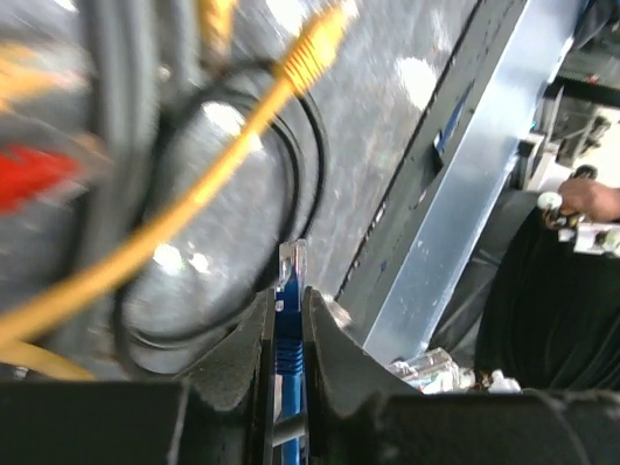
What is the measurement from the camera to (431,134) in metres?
0.380

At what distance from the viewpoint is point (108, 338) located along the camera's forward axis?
157 mm

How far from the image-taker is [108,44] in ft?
0.383

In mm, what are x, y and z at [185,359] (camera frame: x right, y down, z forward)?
(-56, 57, 202)

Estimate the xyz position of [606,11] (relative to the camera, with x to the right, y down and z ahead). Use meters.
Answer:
(0.501, -0.374, 0.793)

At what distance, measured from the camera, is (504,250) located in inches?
35.40

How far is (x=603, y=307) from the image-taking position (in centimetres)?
79.5

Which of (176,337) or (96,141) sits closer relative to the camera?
(96,141)

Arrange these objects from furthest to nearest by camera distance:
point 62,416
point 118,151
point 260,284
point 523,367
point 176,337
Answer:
point 523,367 → point 260,284 → point 176,337 → point 118,151 → point 62,416

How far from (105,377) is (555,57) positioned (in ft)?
2.802

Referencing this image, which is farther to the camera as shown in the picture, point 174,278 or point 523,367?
point 523,367

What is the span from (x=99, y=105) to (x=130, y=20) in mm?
24

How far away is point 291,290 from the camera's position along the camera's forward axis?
5.57 inches

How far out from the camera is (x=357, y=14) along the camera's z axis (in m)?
0.215

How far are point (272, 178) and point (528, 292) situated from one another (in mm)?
787

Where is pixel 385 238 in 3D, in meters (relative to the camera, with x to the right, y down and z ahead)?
(0.063, 0.005, 0.382)

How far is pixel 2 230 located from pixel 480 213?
729mm

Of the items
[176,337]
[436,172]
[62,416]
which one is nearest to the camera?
[62,416]

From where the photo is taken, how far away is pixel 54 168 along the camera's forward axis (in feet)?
0.351

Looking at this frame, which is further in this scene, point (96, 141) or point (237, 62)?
point (237, 62)

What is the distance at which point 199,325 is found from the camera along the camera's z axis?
0.202 meters

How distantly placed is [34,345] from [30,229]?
0.039 m

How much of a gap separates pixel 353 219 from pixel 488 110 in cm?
28.7
